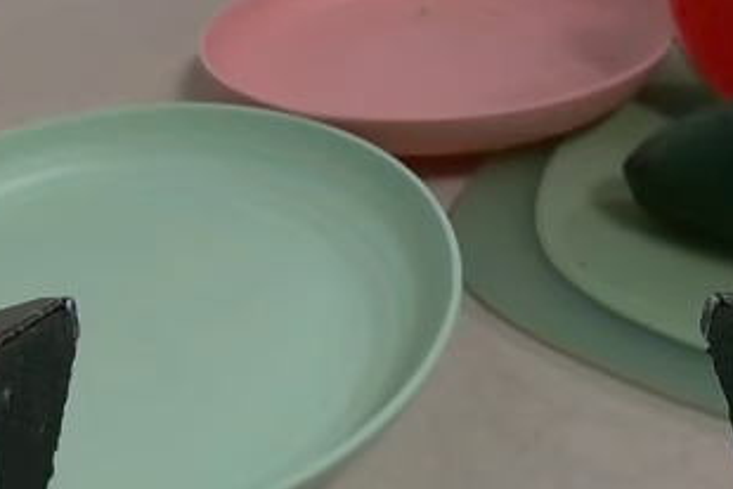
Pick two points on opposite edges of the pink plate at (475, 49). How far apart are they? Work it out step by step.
True span ≈ 17.7 cm
Endpoints: (204, 61), (669, 41)
Span in pixels = √((669 - 204)² + (61 - 41)²) = 465 px
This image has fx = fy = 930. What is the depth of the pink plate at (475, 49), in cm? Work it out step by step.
Distance = focal length · true span / span in pixels = 930 · 17.7 / 465 = 35.4 cm
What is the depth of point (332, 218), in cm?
28.8
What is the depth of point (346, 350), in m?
0.243
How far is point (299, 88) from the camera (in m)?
0.362
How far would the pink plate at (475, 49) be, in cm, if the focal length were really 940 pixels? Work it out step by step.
Distance = focal length · true span / span in pixels = 940 · 17.7 / 465 = 35.8 cm
